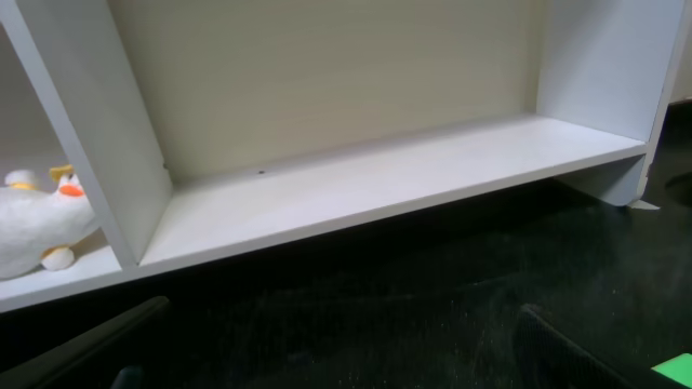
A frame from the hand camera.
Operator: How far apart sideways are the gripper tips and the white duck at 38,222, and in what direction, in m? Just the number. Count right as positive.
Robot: -0.266
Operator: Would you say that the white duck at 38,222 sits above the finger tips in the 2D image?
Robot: yes
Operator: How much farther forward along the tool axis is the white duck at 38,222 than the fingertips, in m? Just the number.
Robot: 0.148
